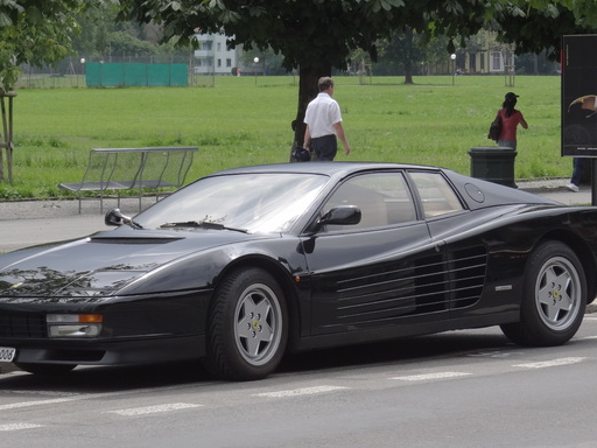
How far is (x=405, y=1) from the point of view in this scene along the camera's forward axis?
77.3ft

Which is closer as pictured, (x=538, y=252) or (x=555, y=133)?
(x=538, y=252)

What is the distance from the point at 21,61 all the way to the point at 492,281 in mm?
20476

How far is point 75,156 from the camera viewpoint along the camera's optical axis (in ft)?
125

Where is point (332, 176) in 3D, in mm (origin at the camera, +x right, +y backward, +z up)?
(230, -10722, 316)

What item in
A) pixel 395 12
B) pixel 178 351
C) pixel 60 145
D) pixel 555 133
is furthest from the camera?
pixel 555 133

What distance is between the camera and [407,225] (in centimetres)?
1074

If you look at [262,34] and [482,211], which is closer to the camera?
[482,211]

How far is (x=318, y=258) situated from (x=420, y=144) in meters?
34.7

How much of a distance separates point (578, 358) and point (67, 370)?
341cm

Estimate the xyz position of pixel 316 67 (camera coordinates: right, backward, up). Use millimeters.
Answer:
(281, -24916, 2441)

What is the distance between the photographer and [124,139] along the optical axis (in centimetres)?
4809

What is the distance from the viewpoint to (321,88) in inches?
779

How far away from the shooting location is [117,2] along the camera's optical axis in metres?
20.8

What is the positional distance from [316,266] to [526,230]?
1.89m

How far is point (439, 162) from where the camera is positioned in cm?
3593

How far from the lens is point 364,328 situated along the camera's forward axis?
33.7 ft

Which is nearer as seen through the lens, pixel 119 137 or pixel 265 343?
pixel 265 343

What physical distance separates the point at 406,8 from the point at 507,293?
1305cm

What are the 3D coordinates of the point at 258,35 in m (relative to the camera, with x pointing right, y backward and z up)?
(-0.60, -23.77, 2.80)

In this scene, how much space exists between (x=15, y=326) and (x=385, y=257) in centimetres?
248

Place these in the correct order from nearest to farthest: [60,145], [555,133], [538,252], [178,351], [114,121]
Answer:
[178,351] < [538,252] < [60,145] < [555,133] < [114,121]

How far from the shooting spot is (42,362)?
9.33 meters
